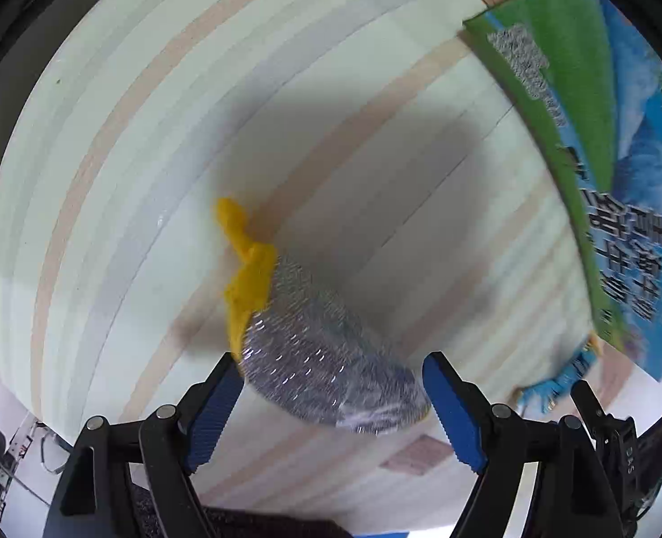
Roughly how far is the surface at (320,198) from the surface at (294,275) in the actual scene, in millimeters? Answer: 35 mm
How far is the surface at (320,198) from where the picture was taken, in millimeters? Answer: 111 mm
i need the depth for the surface at (153,241)
[millimeters] Answer: 104 mm
Could you work out the distance between the surface at (249,142) and the surface at (315,344), in millimeters? Answer: 82 mm
Estimate how far from the lens the surface at (294,275) is. [millimeters] Answer: 99 mm
Let me know the depth of the surface at (315,344). [millimeters] Answer: 91 mm
distance camera the surface at (342,334)
[millimeters] Answer: 99 mm
